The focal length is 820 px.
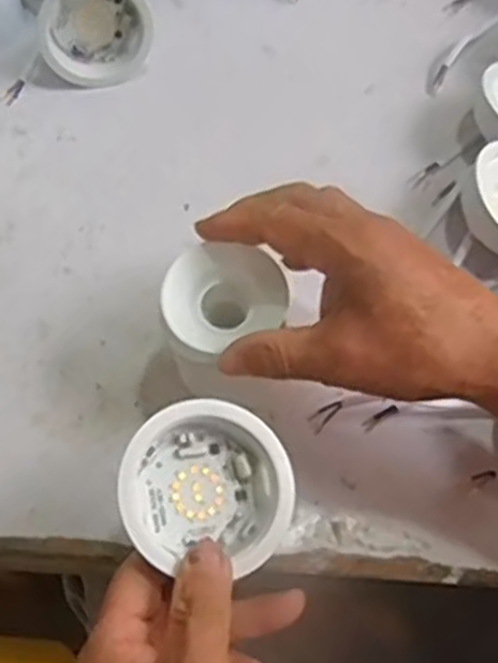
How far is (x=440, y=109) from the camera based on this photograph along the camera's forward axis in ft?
1.77

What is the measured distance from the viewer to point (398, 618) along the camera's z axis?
0.56 metres

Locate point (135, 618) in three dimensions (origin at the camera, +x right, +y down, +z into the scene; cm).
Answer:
(-4.5, 11.4, 32.1)

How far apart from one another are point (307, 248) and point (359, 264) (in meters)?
0.02

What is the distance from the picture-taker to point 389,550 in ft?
1.37

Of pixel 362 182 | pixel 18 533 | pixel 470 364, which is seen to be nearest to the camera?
pixel 470 364

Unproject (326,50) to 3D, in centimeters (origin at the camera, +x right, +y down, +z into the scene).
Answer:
(5.2, -18.8, 56.3)

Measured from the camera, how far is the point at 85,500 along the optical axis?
41.7 centimetres

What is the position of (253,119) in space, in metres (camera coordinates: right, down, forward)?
(0.003, -0.137, 0.537)

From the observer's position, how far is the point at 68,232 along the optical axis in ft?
1.61

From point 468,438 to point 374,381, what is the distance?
12.7 cm

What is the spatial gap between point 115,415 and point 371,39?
0.32 metres

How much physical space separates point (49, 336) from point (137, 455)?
0.506 feet

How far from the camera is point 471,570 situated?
413 millimetres

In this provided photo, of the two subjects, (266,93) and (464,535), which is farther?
(266,93)

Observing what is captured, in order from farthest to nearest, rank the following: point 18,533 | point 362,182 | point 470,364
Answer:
point 362,182, point 18,533, point 470,364

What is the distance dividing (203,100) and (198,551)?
12.80 inches

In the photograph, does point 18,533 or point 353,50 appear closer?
point 18,533

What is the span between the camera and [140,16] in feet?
1.71

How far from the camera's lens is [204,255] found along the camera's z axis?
38.7 cm

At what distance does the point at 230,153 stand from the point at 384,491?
9.15 inches

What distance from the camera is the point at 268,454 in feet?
1.14

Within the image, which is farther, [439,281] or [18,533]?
[18,533]
